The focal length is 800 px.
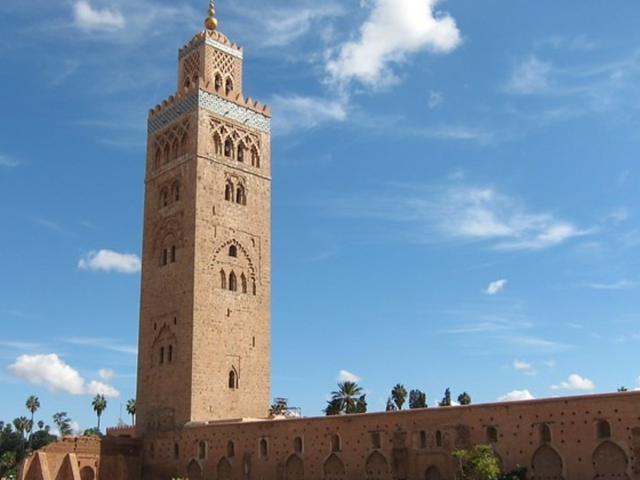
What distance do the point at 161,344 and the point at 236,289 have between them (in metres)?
3.65

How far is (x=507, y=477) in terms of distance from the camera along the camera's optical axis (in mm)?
19965

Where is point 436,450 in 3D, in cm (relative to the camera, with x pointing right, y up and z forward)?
(314, -567, 2182)

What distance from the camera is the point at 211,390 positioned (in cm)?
2998

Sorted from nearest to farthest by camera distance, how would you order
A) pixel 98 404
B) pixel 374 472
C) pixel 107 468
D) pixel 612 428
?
pixel 612 428, pixel 374 472, pixel 107 468, pixel 98 404

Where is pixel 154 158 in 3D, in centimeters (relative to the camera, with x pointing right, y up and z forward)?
(-723, 354, 3478)

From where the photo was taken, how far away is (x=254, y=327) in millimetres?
32099

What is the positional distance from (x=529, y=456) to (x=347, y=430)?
19.8ft

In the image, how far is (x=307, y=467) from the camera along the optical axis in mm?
24995

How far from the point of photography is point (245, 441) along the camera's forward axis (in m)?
27.2

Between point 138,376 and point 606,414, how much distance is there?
63.5 feet

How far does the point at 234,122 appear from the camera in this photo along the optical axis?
34.0 m

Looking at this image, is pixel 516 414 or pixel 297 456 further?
pixel 297 456

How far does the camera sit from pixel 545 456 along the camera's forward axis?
65.1 feet

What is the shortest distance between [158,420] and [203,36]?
16144mm

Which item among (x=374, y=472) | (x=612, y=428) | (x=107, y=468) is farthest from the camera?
(x=107, y=468)

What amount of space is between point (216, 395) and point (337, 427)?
23.6ft

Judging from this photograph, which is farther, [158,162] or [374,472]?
[158,162]

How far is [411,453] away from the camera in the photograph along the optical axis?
73.4 ft

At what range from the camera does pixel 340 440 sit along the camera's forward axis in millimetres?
24324

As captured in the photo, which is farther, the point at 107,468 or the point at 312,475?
the point at 107,468

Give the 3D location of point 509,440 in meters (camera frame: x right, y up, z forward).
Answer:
(4.75, -5.02, 20.46)

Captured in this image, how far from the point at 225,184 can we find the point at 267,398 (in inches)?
347
